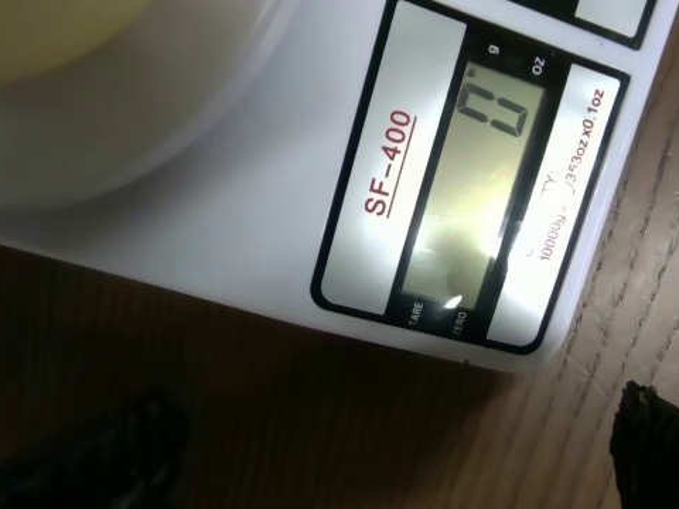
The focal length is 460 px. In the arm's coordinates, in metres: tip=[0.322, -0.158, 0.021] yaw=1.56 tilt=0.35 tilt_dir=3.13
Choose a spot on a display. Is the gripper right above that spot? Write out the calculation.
Display: at (494, 200)
Spot straight below the gripper: (401, 366)
Error right in the picture ≈ 0.021 m
Error up in the picture ≈ 0.045 m
Picture right, in the arm's axes = (cos(yaw), sin(yaw)) = (cos(1.56), sin(1.56)) = (0.011, 1.000)
Picture up, in the arm's axes = (-sin(yaw), cos(yaw)) = (-1.000, 0.011)
Move = error right × picture right + error up × picture up = 0.021 × (0.011, 1.000) + 0.045 × (-1.000, 0.011) = (-0.045, 0.021) m
Target = tip + move = (0.322, -0.158) + (-0.045, 0.021) = (0.277, -0.137) m
Distance to move = √((-0.045)² + 0.021²) = 0.050 m
Lined up (within 0.02 m)? 0.050 ≥ 0.02, so no
